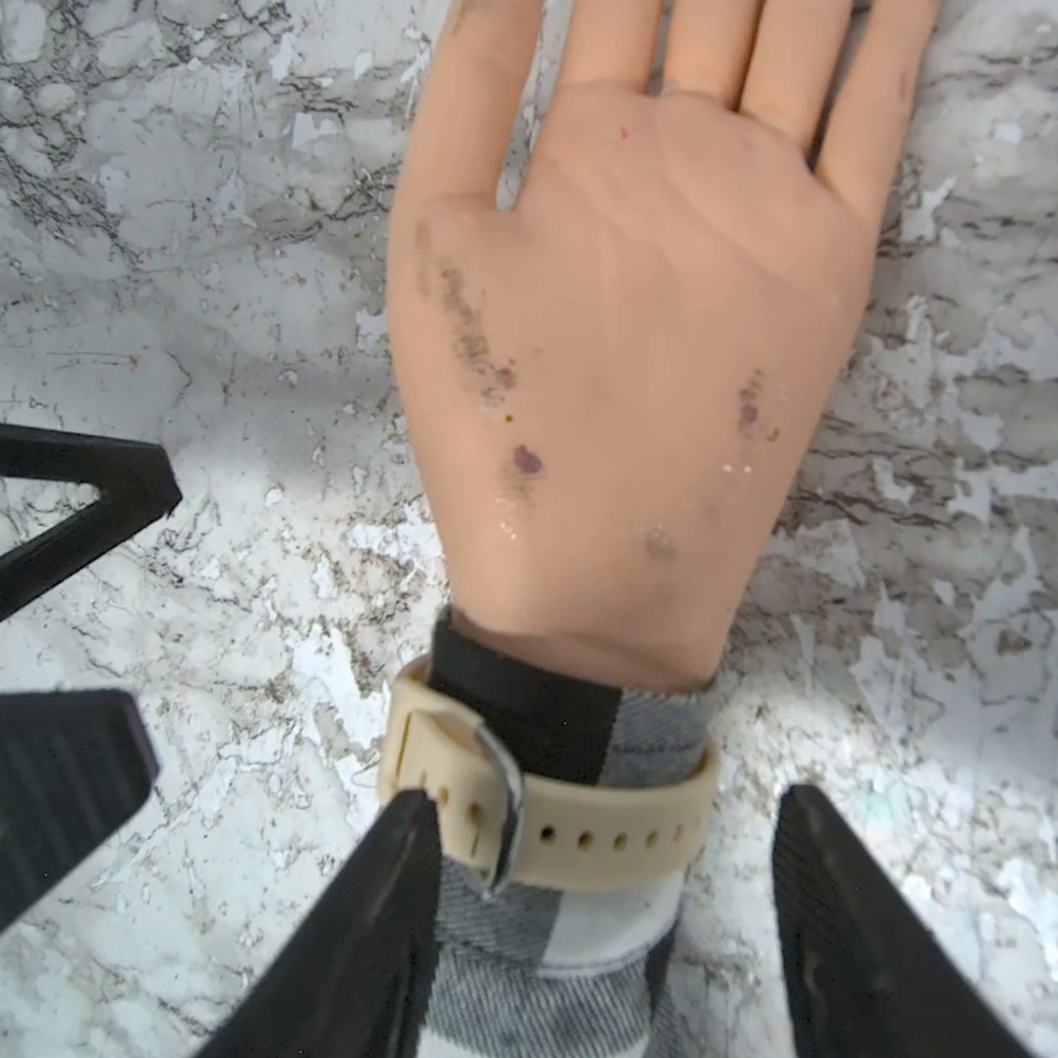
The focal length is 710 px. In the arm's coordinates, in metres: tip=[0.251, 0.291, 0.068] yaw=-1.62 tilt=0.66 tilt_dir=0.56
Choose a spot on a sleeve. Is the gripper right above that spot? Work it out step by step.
Sleeve: at (550, 968)
Going straight down, the gripper lands at: (624, 796)
Gap right in the picture ~ -0.011 m
Gap up in the picture ~ -0.026 m
Picture right, in the arm's axes = (cos(yaw), sin(yaw)) = (cos(-1.62), sin(-1.62)) = (-0.049, -0.999)
Picture up, in the arm's axes = (-sin(yaw), cos(yaw)) = (0.999, -0.049)
Move = gap right * picture right + gap up * picture up = -0.011 * (-0.049, -0.999) + (-0.026) * (0.999, -0.049) = (-0.025, 0.012) m
Target = tip + move = (0.251, 0.291) + (-0.025, 0.012) = (0.226, 0.303) m
Distance to move = sqrt((-0.025)**2 + 0.012**2) = 0.028 m
Lined up (within 0.02 m)? 0.028 >= 0.02, so no
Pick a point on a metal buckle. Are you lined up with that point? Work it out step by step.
Metal buckle: at (487, 740)
Going straight down, the gripper lands at: (624, 796)
Gap right in the picture ~ -0.019 m
Gap up in the picture ~ 0.007 m
Picture right, in the arm's axes = (cos(yaw), sin(yaw)) = (cos(-1.62), sin(-1.62)) = (-0.049, -0.999)
Picture up, in the arm's axes = (-sin(yaw), cos(yaw)) = (0.999, -0.049)
Move = gap right * picture right + gap up * picture up = -0.019 * (-0.049, -0.999) + 0.007 * (0.999, -0.049) = (0.008, 0.019) m
Target = tip + move = (0.251, 0.291) + (0.008, 0.019) = (0.259, 0.310) m
Distance to move = sqrt(0.008**2 + 0.019**2) = 0.021 m
Lined up (within 0.02 m)? 0.021 >= 0.02, so no
